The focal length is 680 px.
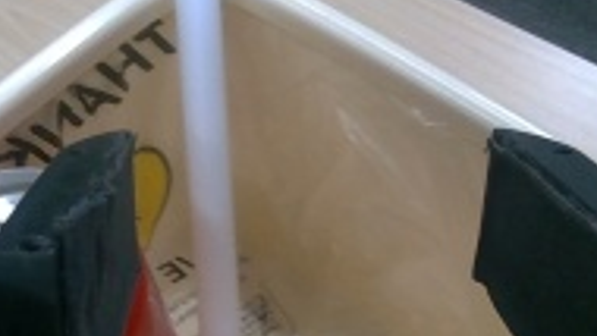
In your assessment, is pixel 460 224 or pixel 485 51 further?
pixel 485 51

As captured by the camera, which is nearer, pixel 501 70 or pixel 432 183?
pixel 432 183

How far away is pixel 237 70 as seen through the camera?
213mm

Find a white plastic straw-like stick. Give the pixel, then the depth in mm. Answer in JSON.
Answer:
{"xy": [208, 224], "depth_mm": 183}

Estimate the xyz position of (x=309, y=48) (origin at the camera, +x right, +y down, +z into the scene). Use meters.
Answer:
(0.003, -0.033, 0.190)

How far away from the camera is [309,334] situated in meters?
0.28

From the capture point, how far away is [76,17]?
0.38 meters

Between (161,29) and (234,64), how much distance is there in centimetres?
2.6

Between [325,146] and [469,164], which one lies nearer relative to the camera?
[469,164]

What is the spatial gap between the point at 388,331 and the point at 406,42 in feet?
0.60

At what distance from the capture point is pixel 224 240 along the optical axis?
18.5cm

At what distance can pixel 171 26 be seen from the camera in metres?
0.20

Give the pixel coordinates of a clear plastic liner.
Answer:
[353, 271]

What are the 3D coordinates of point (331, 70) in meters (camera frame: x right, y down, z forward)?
(0.009, -0.027, 0.191)

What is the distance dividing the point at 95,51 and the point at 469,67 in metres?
0.24

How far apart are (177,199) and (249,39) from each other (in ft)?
0.26

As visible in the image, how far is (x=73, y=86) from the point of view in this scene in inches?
7.09

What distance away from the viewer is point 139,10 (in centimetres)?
18.3

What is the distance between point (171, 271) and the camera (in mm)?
273
